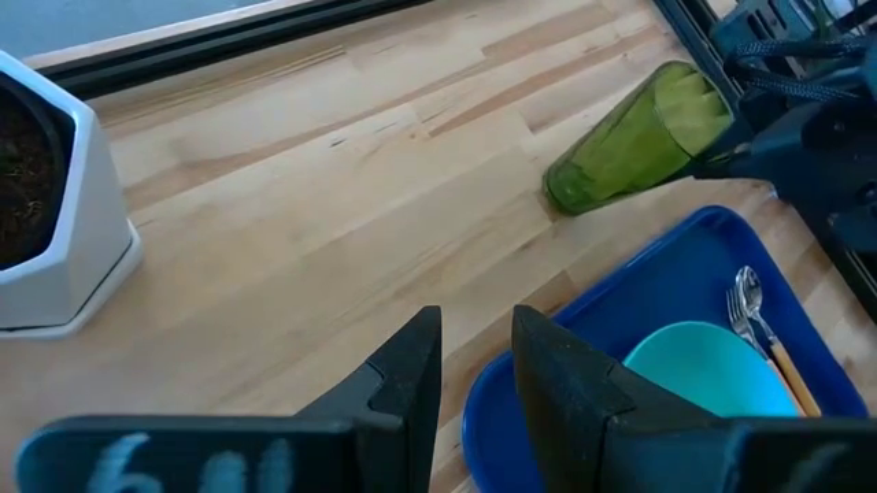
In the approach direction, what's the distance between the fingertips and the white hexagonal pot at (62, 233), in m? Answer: 0.089 metres.
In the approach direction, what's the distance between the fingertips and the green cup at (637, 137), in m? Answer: 0.264 metres.
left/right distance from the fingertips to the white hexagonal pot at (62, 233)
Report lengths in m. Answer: Left: 0.179 metres.
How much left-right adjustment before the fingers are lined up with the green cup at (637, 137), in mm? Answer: Right: 145 millimetres.
